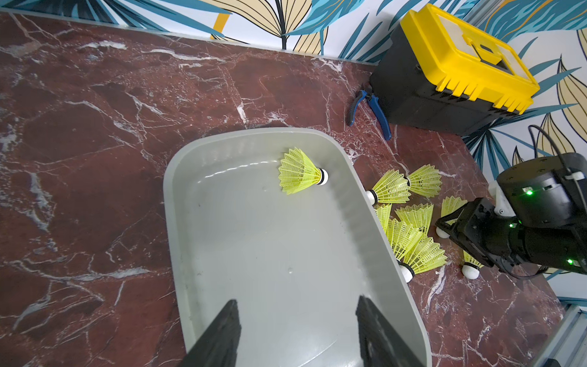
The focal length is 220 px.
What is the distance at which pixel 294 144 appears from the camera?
0.340 m

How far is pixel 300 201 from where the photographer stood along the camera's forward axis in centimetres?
34.6

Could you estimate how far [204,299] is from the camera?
249mm

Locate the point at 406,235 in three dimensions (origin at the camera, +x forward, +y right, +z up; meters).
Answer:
(0.339, 0.180, -0.078)

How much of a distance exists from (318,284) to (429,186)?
292mm

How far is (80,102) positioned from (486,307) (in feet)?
2.435

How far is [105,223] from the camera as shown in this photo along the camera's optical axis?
9.83 inches

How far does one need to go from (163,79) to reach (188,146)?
0.564 feet

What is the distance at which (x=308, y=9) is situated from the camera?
18.23 inches

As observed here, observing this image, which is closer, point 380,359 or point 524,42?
point 380,359

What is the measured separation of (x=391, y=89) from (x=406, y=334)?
1.470ft

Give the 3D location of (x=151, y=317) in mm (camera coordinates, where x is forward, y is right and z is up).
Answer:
(231, -151, -133)

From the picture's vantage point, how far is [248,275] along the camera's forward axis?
277 millimetres

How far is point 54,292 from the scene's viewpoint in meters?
0.213

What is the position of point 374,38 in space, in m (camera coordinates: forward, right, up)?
(0.583, 0.221, 0.370)

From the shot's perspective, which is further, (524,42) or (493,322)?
(524,42)

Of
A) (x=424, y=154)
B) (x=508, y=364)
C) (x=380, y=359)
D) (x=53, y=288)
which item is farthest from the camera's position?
(x=424, y=154)

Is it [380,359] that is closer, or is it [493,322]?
[380,359]

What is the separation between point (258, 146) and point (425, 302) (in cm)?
37.0

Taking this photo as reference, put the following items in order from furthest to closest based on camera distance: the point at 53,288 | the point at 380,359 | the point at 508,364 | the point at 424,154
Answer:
1. the point at 424,154
2. the point at 508,364
3. the point at 53,288
4. the point at 380,359

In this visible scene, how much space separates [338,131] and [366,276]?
26.6 cm

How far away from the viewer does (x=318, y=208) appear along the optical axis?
35.3 cm

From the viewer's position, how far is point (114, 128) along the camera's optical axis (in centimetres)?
29.4
